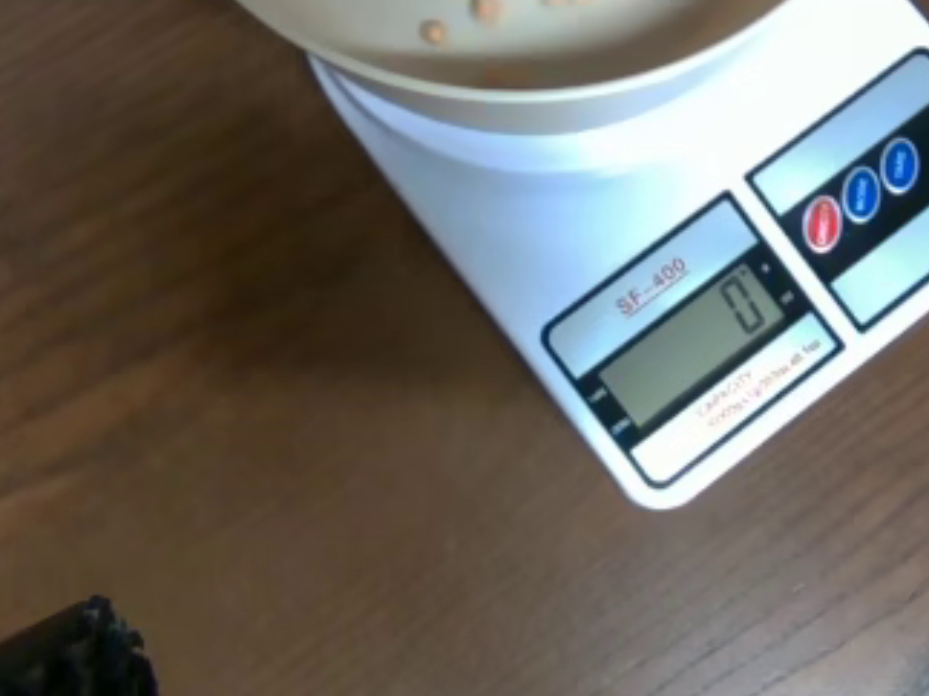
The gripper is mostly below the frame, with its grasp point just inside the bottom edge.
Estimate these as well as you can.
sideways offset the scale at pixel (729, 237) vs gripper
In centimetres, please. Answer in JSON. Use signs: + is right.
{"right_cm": 4.1}
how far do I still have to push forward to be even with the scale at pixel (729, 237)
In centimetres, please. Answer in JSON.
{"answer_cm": 17.7}
